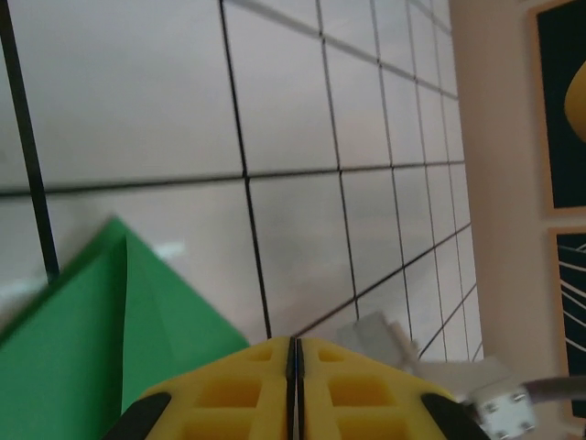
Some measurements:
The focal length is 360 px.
Give the depth of the paper near (82, 347) relative to the camera. Answer in m.
0.129
What is the Euclidean distance between the paper near (82, 347) and point (416, 401) (m)?
0.119
How much distance separates the camera from point (103, 245) (m)?
0.138
How far away does point (36, 195) sit from the point where this was shot (m)?
0.122
quick check: point (156, 393) or point (497, 183) closer to cam?
point (156, 393)
